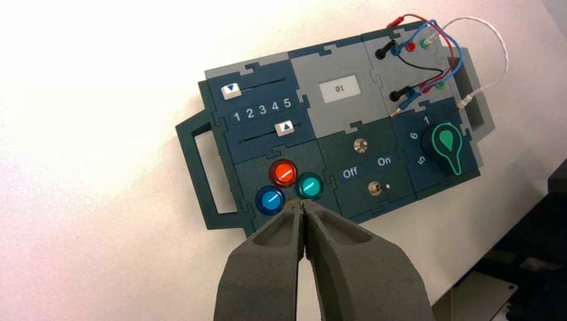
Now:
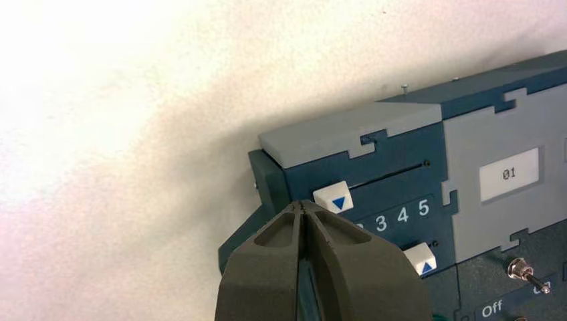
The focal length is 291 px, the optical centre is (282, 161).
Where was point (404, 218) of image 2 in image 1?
[276, 107]
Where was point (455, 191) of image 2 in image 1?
[305, 95]
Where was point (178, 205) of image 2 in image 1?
[164, 136]
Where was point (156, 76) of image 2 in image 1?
[154, 65]
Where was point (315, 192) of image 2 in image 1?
[221, 88]
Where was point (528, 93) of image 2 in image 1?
[337, 46]
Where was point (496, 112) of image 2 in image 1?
[320, 55]
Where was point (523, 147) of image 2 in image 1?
[344, 74]
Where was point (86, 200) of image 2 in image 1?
[112, 131]
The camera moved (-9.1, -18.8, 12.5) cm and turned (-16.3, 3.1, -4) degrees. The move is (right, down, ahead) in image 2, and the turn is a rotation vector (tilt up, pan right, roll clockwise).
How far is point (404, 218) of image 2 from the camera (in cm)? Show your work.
Match in image 1: (276, 107)
Lens distortion: small
Without the rotation = (276, 107) rotated by (16.3, -3.1, 4) degrees = (266, 13)
Parallax in y = 13 - 218 = -205 px
Pixels from centre = 13 - 161 = -148 px
Depth = (focal length · move down - pixels from centre · move ahead) / parallax = (291 · (-18.8) - (-148) · 12.5) / (-205) = (-5470.8 - (-1850)) / (-205) = -3620.8 / (-205) = 17.7 cm
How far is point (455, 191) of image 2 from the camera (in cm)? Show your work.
Match in image 1: (305, 95)
Lens distortion: small
Without the rotation = (305, 95) rotated by (16.3, -3.1, 4) degrees = (299, 1)
Parallax in y = 1 - 191 = -190 px
Pixels from centre = 1 - 161 = -160 px
Depth = (focal length · move down - pixels from centre · move ahead) / parallax = (291 · (-18.8) - (-160) · 12.5) / (-190) = (-5470.8 - (-2000)) / (-190) = -3470.8 / (-190) = 18.3 cm
